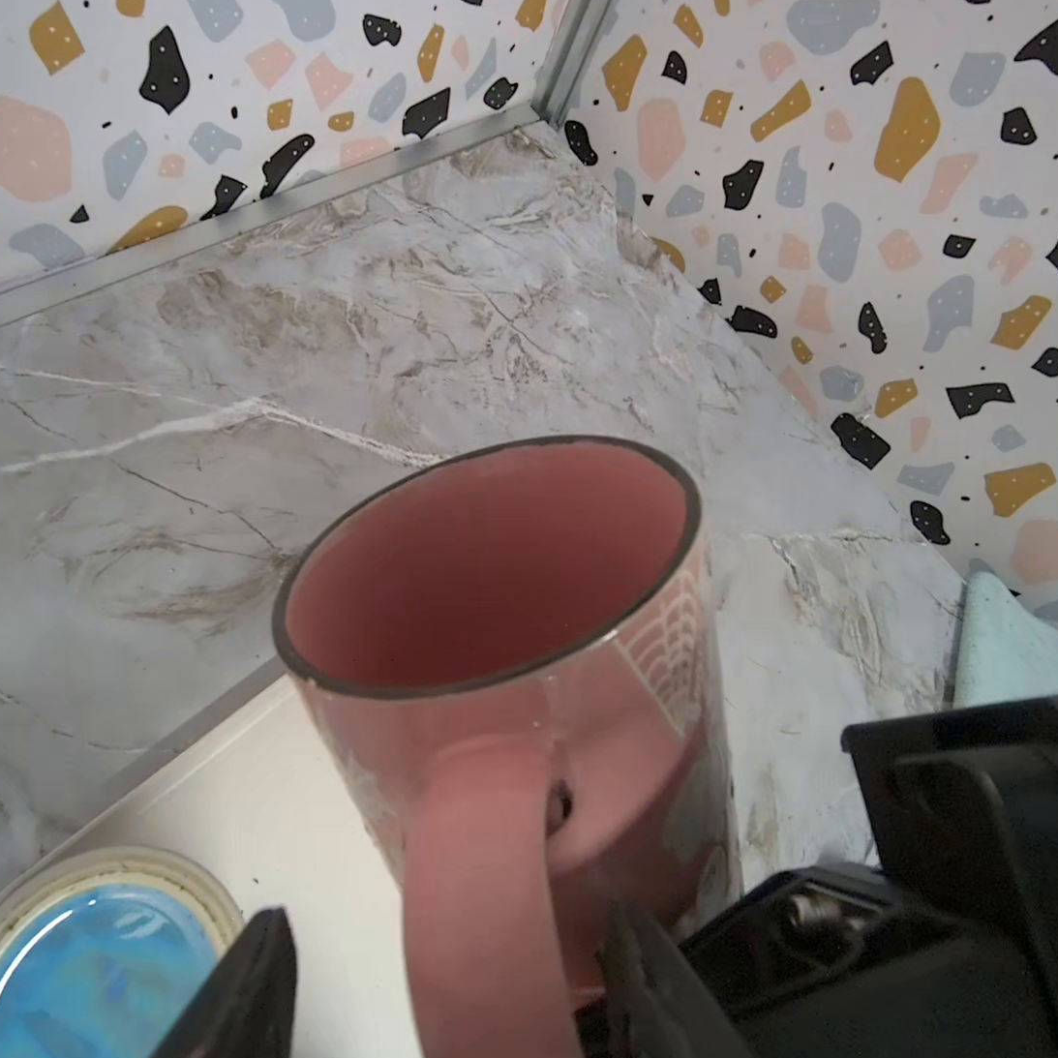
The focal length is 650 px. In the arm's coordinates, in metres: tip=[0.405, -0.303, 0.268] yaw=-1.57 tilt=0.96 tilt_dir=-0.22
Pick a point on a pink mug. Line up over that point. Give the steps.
Pink mug: at (555, 717)
Where the gripper would land: (457, 938)
Error right in the image ≈ 0.008 m
Error up in the image ≈ 0.026 m
Image right, in the arm's axes = (cos(yaw), sin(yaw)) = (cos(-1.57), sin(-1.57)) = (0.001, -1.000)
Image up, in the arm's axes = (-sin(yaw), cos(yaw)) = (1.000, 0.001)
Move = error right × image right + error up × image up = 0.008 × (0.001, -1.000) + 0.026 × (1.000, 0.001) = (0.026, -0.008) m
Target = tip + move = (0.405, -0.303) + (0.026, -0.008) = (0.431, -0.311) m
Length of the move = √(0.026² + (-0.008)²) = 0.027 m
Lined up already (within 0.02 m)? 0.027 ≥ 0.02, so no
